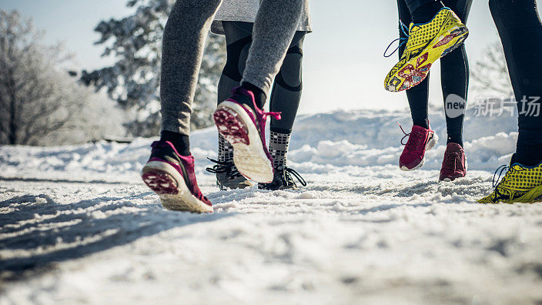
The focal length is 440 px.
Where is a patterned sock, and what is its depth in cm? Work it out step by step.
Location: (279, 147)
Edges: (278, 132), (279, 165)
Apparent size = √((279 - 278)² + (165 - 132)²) = 33 px
True size ≈ 12.9 cm
Distance from the camera = focal length · true size / apparent size = 440 · 12.9 / 33 = 172.0 cm
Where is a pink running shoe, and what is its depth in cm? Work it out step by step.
Location: (246, 134)
Edges: (232, 90), (262, 182)
Apparent size = √((262 - 232)² + (182 - 90)²) = 97 px
True size ≈ 21.9 cm
Distance from the camera = focal length · true size / apparent size = 440 · 21.9 / 97 = 99.3 cm
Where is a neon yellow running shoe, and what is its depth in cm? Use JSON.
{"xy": [531, 182], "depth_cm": 116.4}
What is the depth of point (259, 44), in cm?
109.1
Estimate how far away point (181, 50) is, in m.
1.043
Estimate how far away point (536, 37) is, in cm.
123.3
